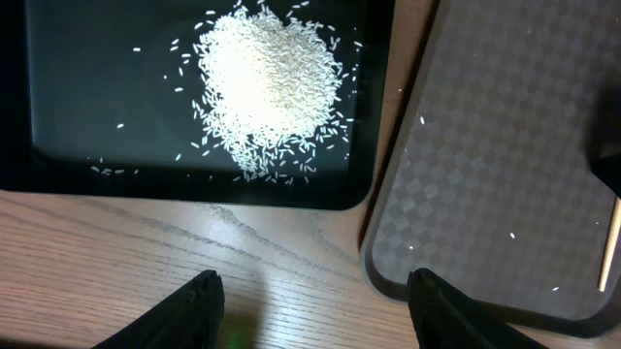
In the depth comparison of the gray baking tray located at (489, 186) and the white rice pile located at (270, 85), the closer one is the white rice pile.
